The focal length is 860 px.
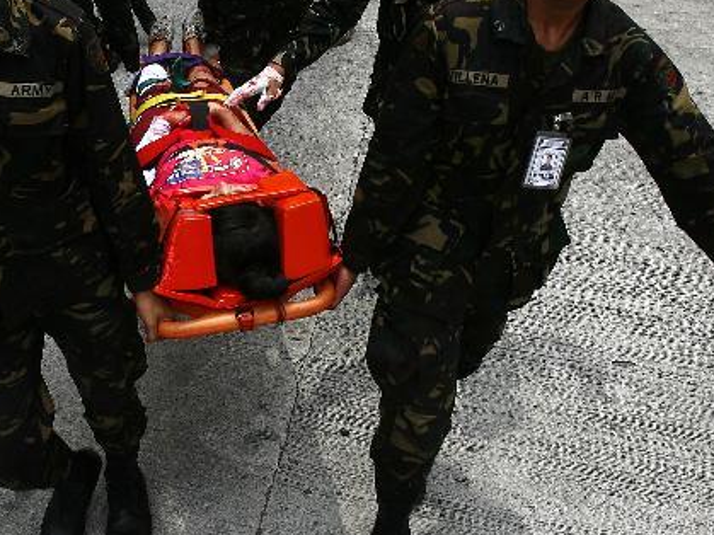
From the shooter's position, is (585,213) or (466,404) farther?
(585,213)

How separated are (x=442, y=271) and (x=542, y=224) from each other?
0.30 meters

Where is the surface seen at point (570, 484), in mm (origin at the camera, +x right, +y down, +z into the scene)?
(684, 710, 3059)

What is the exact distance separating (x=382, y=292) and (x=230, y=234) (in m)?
0.54

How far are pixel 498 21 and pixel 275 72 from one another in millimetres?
1258

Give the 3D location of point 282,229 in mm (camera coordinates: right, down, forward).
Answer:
(-238, -121, 2657)

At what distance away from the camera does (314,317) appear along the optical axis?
3706mm

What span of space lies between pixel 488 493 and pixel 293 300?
36.7 inches

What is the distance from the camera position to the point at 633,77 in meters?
2.09

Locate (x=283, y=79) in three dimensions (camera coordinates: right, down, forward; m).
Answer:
(-0.27, -0.70, 3.13)

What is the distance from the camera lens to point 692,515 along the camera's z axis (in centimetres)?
300

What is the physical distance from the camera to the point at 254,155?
3.04m

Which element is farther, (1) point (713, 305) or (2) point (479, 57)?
(1) point (713, 305)

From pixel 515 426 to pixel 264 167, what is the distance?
1.29 m

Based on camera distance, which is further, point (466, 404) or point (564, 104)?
point (466, 404)

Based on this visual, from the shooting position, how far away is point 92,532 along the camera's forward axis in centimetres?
270

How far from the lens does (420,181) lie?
2172 mm

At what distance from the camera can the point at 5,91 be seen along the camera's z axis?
1.81 metres

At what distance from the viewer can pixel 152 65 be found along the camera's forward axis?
3.58 meters

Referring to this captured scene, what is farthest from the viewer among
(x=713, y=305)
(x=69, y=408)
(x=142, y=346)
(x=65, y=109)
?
(x=713, y=305)

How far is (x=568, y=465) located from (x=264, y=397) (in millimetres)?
1072

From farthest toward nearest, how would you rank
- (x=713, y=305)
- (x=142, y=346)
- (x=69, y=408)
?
(x=713, y=305)
(x=69, y=408)
(x=142, y=346)

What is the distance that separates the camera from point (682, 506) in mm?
3030
